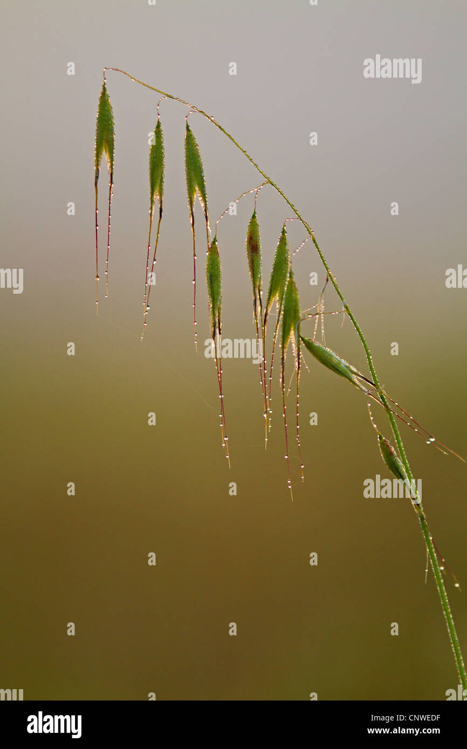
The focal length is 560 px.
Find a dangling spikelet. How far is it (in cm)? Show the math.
Pixel: (192, 194)
Endpoints: (187, 120), (196, 349)
Span in the image = √((196 − 187)² + (349 − 120)²) = 229 px
Physical span ≈ 5.5 cm
Distance from the camera = focal length × physical span / span in the image = 560 × 5.5 / 229 = 13.4 cm
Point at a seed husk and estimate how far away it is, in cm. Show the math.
Pixel: (217, 325)
Endpoints: (213, 240), (228, 464)
Span in the image = √((228 − 213)² + (464 − 240)²) = 225 px
Physical span ≈ 5.6 cm
Distance from the camera = focal length × physical span / span in the image = 560 × 5.6 / 225 = 13.9 cm
